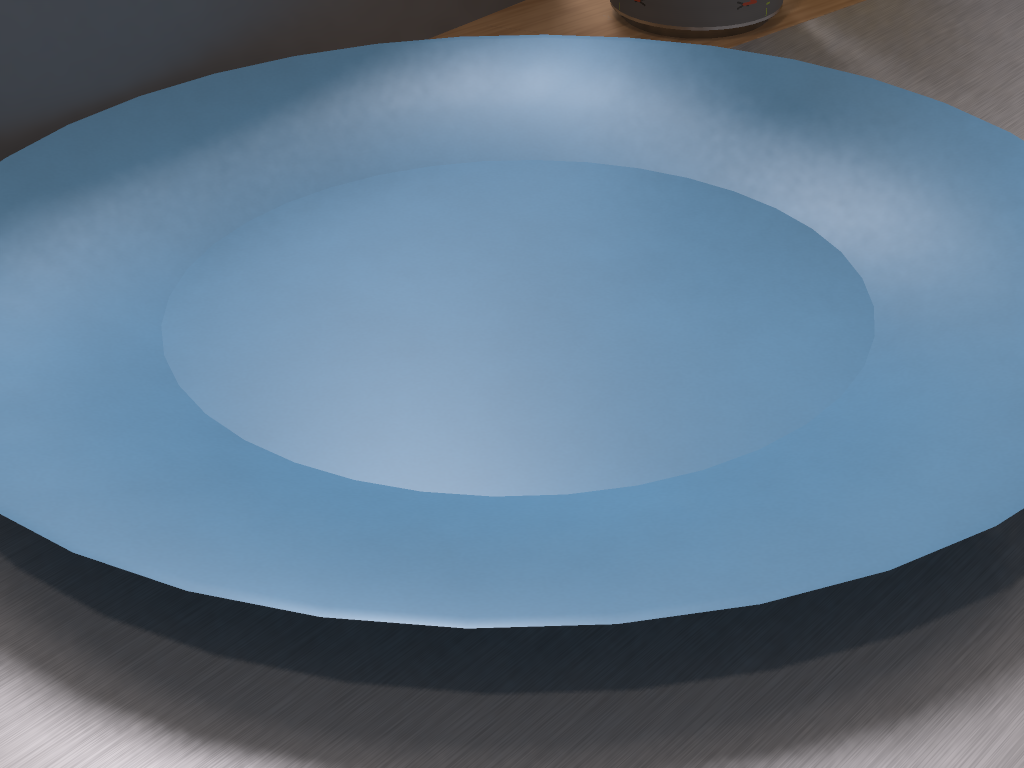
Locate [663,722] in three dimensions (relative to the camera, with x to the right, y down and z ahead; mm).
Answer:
(24, 54, 304)

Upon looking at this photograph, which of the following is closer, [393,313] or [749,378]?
[749,378]

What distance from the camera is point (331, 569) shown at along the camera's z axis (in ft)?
1.04

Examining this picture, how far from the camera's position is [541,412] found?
37.9 cm

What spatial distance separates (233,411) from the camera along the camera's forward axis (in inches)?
14.99

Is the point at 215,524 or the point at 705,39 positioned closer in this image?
the point at 215,524

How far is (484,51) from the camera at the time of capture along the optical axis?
0.52 metres

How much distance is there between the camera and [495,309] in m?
0.42

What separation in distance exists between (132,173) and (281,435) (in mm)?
118

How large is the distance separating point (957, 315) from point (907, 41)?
0.19 meters

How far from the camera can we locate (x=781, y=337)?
40.3 cm

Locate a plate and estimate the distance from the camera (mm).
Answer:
[514, 331], 408 mm

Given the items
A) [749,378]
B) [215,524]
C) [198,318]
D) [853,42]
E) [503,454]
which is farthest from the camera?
[853,42]

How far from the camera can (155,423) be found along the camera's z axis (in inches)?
14.57

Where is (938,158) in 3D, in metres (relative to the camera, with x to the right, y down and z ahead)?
(0.102, -0.054, 0.459)

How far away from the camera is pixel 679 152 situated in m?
0.48

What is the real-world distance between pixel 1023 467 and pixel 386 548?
113 millimetres

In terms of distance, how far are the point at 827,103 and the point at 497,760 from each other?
24.6 cm
